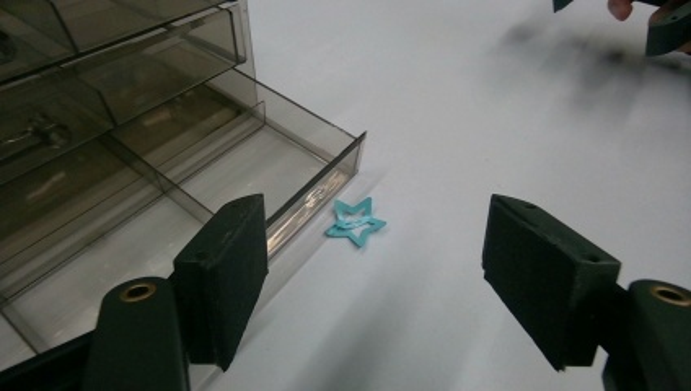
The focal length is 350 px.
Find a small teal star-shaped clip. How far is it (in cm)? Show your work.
Location: (349, 222)
Opposite edges: (336, 214), (381, 227)
Size in pixels = sqrt((381 - 336)^2 + (227 - 214)^2) = 47 px
Physical size: about 2.3 cm
Distance = focal length * physical size / size in pixels = 350 * 2.3 / 47 = 17.1 cm
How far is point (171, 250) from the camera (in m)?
0.155
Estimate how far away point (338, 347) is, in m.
0.136
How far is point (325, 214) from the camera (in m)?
0.177
